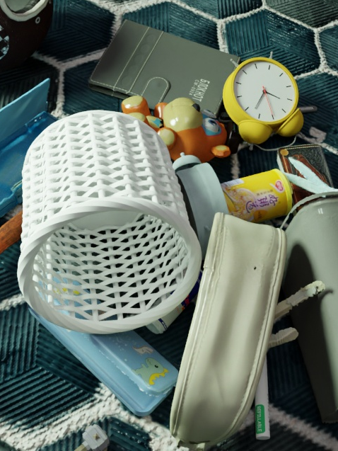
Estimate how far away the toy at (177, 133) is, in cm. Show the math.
Edge pixels: (121, 104), (233, 151)
True size ~ 17.5 cm
Apparent size = sqrt((233 - 121)**2 + (151 - 104)**2) = 121 px
Focal length ~ 650 px
Depth = focal length * true size / apparent size = 650 * 17.5 / 121 = 94.0 cm
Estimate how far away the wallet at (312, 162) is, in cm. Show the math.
Edge pixels: (289, 146), (310, 195)
True size ~ 7.9 cm
Apparent size = sqrt((310 - 289)**2 + (195 - 146)**2) = 53 px
Depth = focal length * true size / apparent size = 650 * 7.9 / 53 = 96.9 cm
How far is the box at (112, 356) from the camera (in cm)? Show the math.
Edge pixels: (29, 308), (140, 416)
True size ~ 18.1 cm
Apparent size = sqrt((140 - 29)**2 + (416 - 308)**2) = 155 px
Depth = focal length * true size / apparent size = 650 * 18.1 / 155 = 75.9 cm
